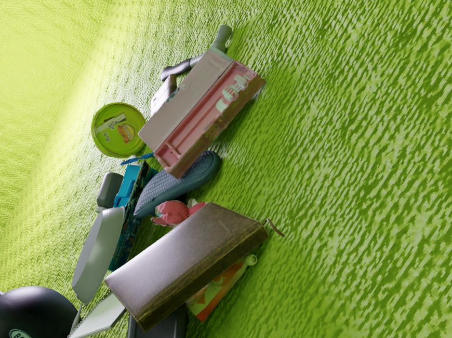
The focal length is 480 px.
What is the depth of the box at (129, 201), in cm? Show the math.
Endpoints: (143, 160), (109, 270)
Actual span ≈ 25.1 cm
Span in the image = sqrt((143 - 109)^2 + (270 - 160)^2) = 115 px
Depth = focal length * actual span / span in the image = 480 * 25.1 / 115 = 104.8 cm
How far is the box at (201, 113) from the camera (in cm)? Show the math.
Endpoints: (243, 63), (157, 160)
Actual span ≈ 23.9 cm
Span in the image = sqrt((243 - 157)^2 + (160 - 63)^2) = 130 px
Depth = focal length * actual span / span in the image = 480 * 23.9 / 130 = 88.2 cm
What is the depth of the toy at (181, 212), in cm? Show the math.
Endpoints: (151, 219), (206, 203)
Actual span ≈ 10.1 cm
Span in the image = sqrt((206 - 151)^2 + (219 - 203)^2) = 57 px
Depth = focal length * actual span / span in the image = 480 * 10.1 / 57 = 85.1 cm
